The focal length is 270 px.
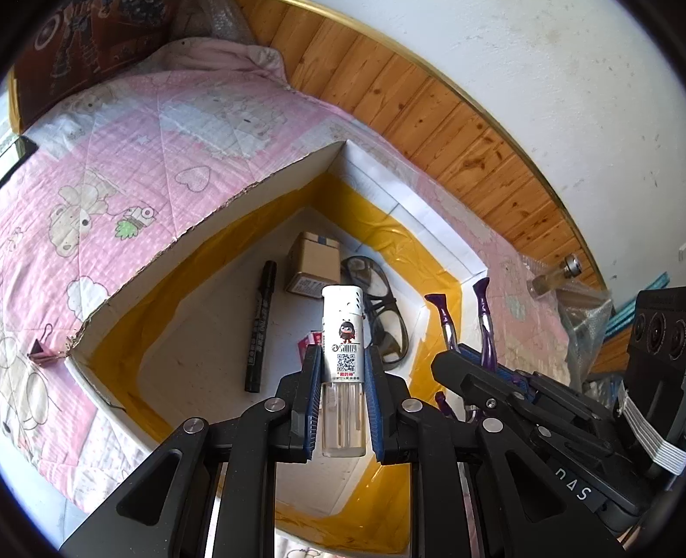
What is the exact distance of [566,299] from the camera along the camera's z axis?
2.527ft

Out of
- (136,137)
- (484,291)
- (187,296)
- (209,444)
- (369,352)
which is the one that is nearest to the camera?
(209,444)

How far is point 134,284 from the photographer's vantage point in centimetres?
10.7

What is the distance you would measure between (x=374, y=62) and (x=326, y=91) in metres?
0.139

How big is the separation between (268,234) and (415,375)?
224 millimetres

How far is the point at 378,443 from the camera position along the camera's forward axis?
68 mm

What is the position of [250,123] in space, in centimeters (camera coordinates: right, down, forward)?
(-16.1, -27.2, 39.2)

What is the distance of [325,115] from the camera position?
528mm

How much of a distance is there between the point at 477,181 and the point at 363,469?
681mm

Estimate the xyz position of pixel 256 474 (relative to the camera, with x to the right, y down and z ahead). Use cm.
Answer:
(-2.1, 4.7, 4.9)

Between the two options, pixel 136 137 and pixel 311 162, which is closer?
pixel 311 162

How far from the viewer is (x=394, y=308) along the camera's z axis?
1.020 feet

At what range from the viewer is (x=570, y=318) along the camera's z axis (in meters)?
0.790

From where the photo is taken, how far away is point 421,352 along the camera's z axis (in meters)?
0.291

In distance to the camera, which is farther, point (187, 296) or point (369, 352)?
point (187, 296)

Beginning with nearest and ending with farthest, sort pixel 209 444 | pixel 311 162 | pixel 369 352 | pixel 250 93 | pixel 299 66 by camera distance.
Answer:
pixel 209 444 → pixel 369 352 → pixel 311 162 → pixel 250 93 → pixel 299 66

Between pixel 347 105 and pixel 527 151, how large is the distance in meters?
0.464

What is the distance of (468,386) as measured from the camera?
0.114 metres

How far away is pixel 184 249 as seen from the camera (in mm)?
139

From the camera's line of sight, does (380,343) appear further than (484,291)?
Yes

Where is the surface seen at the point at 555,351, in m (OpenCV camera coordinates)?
(0.641, 0.213, 0.598)

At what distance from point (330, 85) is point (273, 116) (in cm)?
19.9

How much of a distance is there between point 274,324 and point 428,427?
21.1 cm
